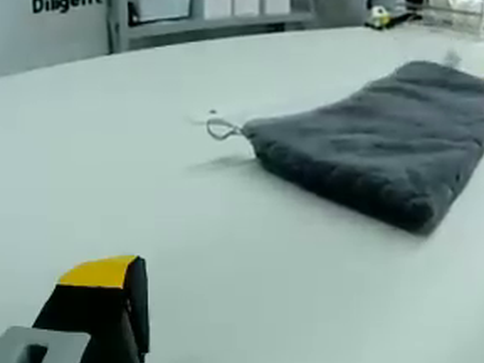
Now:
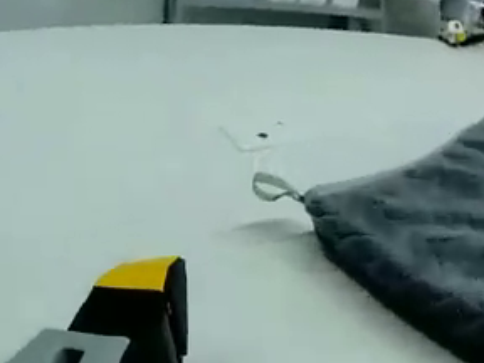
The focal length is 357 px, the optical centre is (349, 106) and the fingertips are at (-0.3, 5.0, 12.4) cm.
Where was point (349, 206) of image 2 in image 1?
[274, 130]
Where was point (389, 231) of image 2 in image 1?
[302, 140]
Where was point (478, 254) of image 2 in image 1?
[369, 145]
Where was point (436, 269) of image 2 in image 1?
[337, 157]
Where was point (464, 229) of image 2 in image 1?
[360, 134]
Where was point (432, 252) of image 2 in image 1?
[335, 148]
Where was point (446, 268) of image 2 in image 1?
[344, 154]
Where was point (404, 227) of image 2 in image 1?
[313, 137]
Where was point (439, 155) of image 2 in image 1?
[349, 98]
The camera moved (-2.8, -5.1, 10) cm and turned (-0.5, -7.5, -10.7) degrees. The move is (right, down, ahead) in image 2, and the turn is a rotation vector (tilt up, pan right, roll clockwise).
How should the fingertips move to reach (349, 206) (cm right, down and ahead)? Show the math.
In image 1: (274, 130)
Lens distortion: small
Without the rotation = (274, 130) rotated by (0.5, 7.5, 10.7) degrees = (319, 117)
Parallax in y = 117 - 206 = -89 px
Pixels from centre = 117 - 106 = 11 px
Depth = (focal length * move down - pixels from centre * move ahead) / parallax = (357 * (-5.1) - 11 * 10) / (-89) = (-1820.7 - 110) / (-89) = -1930.7 / (-89) = 21.7 cm
Right of the camera: about 0.0 cm
Down from the camera: about 6.3 cm
Offset = (right, down, depth) - fingertips = (0.0, 6.3, 21.7) - (-0.3, 5.0, 12.4) = (0.3, 1.3, 9.3) cm
Is that point where the fingertips would close? no
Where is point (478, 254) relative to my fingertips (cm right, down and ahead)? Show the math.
In image 1: (369, 145)
Lens distortion: too large to triangulate
Estimated depth: about 19.0 cm
Right of the camera: about 7.7 cm
Down from the camera: about 8.9 cm
Offset = (right, down, depth) - fingertips = (7.7, 8.9, 19.0) - (-0.3, 5.0, 12.4) = (8.0, 3.9, 6.6) cm
Is that point where the fingertips would close? no
